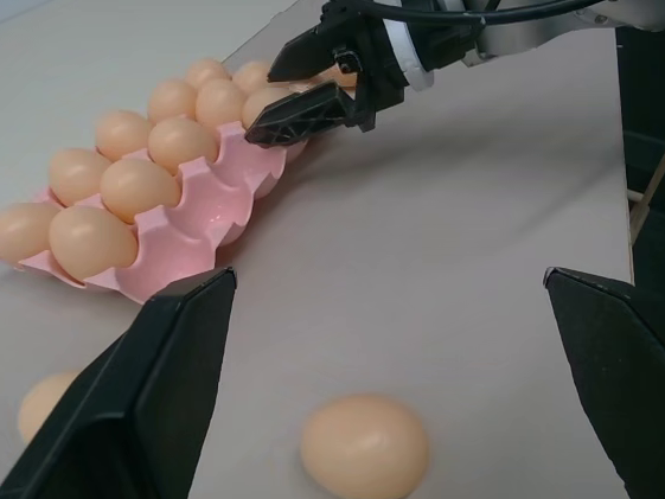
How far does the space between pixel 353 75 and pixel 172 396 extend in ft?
0.89

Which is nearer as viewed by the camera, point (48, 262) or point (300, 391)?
point (300, 391)

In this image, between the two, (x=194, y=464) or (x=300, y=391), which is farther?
(x=300, y=391)

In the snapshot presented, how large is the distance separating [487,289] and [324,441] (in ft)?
0.41

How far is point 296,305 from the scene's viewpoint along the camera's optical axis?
25.0 cm

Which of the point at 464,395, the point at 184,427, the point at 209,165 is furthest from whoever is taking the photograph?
the point at 209,165

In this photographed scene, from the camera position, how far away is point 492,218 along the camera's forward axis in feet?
0.94

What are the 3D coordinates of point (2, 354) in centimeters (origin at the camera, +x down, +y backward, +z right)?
(5.5, -24.3, -17.1)

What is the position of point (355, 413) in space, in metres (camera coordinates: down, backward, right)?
(0.061, -0.173, 0.008)

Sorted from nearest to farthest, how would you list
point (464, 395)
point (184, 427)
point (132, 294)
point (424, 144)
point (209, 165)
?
point (184, 427) → point (464, 395) → point (132, 294) → point (209, 165) → point (424, 144)

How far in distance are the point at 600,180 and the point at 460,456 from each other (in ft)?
0.71

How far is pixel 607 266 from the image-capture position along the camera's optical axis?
0.25 metres

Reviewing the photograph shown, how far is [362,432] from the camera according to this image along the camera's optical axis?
16.7 cm

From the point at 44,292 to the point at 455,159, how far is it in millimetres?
279

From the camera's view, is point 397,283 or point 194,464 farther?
point 397,283

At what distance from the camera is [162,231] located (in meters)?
0.26

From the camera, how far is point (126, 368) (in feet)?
0.21

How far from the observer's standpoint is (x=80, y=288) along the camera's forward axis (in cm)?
27.5

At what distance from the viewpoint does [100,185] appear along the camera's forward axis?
0.892 feet

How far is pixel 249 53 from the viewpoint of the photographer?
1.686 ft

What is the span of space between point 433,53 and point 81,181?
222mm

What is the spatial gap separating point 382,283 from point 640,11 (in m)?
0.20

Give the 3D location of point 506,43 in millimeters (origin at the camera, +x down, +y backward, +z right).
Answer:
(-117, -261, 98)
